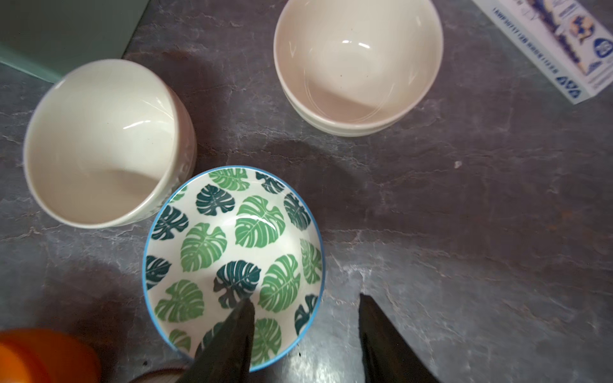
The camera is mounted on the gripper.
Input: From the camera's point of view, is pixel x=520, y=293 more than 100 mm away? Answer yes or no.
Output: Yes.
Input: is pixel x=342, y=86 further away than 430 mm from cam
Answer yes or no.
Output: No.
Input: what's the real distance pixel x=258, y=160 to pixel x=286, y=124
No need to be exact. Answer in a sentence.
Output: My estimate is 43 mm.
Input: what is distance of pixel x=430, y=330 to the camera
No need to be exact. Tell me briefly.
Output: Close to 177 mm.
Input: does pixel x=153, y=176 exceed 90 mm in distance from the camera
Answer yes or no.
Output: Yes.
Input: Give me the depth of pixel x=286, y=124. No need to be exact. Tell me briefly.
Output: 208 mm from the camera.
